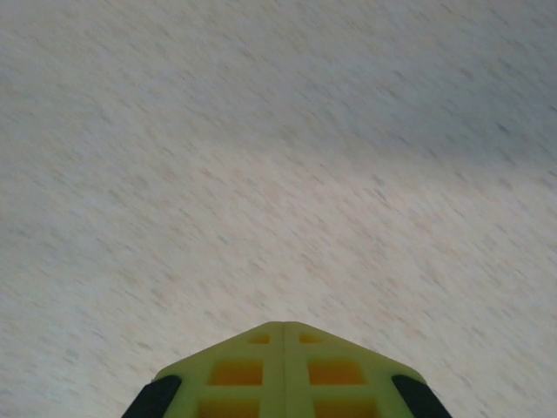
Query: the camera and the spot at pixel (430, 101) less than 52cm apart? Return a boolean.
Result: true
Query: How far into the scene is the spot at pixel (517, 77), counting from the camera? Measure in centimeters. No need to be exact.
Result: ~20cm
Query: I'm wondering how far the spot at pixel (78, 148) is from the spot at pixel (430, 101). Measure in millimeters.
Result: ~265mm
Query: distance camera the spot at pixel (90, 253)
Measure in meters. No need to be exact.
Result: ~0.26m
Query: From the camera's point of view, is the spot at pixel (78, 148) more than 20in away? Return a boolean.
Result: false
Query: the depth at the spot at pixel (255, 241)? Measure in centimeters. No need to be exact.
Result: ~23cm
